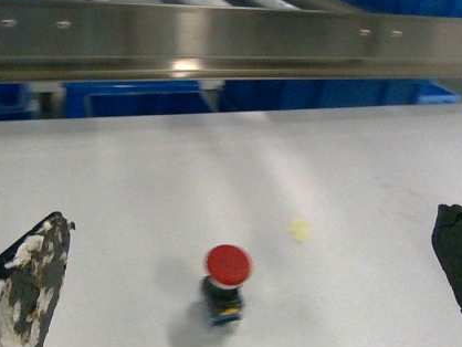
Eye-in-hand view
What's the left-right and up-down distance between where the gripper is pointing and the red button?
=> left: 0.0 cm, down: 20.8 cm
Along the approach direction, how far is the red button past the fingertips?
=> about 17.7 cm
